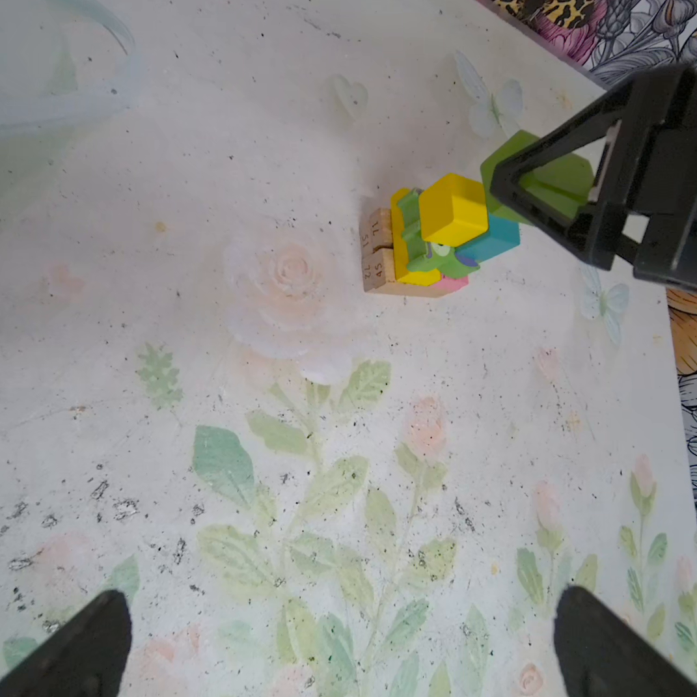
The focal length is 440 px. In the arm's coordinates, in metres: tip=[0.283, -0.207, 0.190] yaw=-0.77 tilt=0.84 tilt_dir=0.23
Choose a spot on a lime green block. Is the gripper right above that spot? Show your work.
Lime green block: at (563, 179)
Going straight down, the gripper lands at: (174, 528)
Offset right in the image ≈ 0.156 m
Offset up in the image ≈ 0.169 m
Image right, in the arm's axes = (cos(yaw), sin(yaw)) = (cos(-0.77), sin(-0.77)) = (0.718, -0.696)
Image up, in the arm's axes = (-sin(yaw), cos(yaw)) = (0.696, 0.718)
Move = offset right × image right + offset up × image up = 0.156 × (0.718, -0.696) + 0.169 × (0.696, 0.718) = (0.230, 0.013) m
Target = tip + move = (0.283, -0.207) + (0.230, 0.013) = (0.513, -0.194) m
Distance to move = √(0.230² + 0.013²) = 0.230 m
Lined up (within 0.02 m)? 0.230 ≥ 0.02, so no
